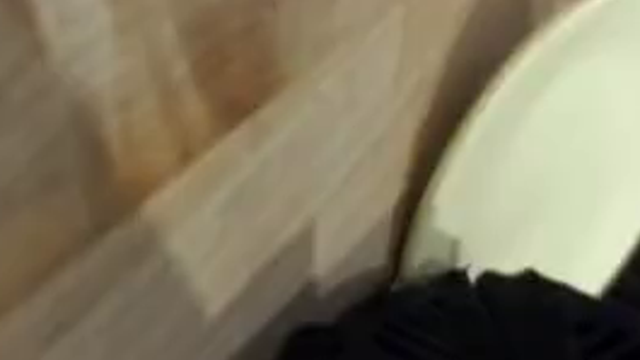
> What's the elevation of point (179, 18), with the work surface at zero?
Around 0.0 cm
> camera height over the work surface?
Around 5.7 cm
